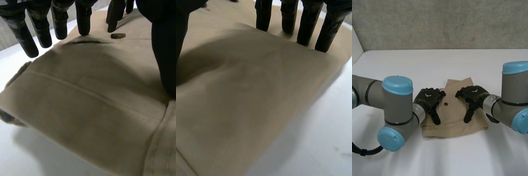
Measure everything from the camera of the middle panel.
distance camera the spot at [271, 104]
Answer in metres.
approx. 0.136 m
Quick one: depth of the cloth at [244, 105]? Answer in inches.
approx. 5.1 in
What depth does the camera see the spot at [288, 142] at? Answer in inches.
approx. 4.8 in
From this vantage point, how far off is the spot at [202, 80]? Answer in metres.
approx. 0.139 m
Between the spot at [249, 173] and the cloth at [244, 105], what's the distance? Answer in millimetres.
approx. 52 mm
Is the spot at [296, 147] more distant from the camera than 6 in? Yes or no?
no
